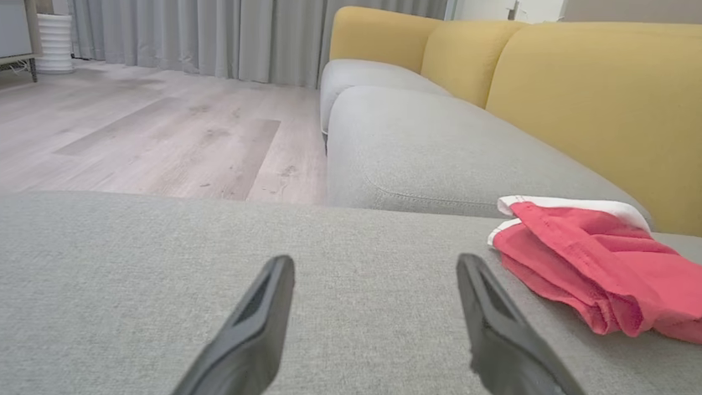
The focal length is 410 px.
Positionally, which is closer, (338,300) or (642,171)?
(338,300)

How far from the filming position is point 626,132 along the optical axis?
0.871 m

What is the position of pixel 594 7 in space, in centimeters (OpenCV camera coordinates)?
(92.2, -72.1, 154.6)

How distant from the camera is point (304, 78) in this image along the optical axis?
145.05 inches

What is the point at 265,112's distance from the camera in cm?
254.9

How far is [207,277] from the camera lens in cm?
29.3

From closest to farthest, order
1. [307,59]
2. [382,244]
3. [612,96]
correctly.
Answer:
[382,244]
[612,96]
[307,59]

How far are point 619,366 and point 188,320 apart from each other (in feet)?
0.906

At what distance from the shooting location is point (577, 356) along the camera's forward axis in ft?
0.819

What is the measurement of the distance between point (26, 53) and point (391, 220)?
288.7cm

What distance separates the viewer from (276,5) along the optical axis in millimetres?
3477

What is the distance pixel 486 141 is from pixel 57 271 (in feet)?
2.638

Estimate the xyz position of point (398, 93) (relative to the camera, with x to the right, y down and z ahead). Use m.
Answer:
(0.160, -0.349, 1.408)

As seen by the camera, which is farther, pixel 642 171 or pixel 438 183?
pixel 642 171

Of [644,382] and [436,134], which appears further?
[436,134]

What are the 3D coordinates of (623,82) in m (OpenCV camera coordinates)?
(0.617, -0.262, 0.908)

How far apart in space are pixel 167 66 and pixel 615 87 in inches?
137.97

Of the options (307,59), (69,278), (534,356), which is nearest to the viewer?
(534,356)

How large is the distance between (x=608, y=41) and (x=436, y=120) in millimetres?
469

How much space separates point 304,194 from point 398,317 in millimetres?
1203

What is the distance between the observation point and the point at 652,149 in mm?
791

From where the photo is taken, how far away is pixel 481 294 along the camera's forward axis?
0.087 meters

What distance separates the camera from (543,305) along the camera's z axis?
29.8 cm
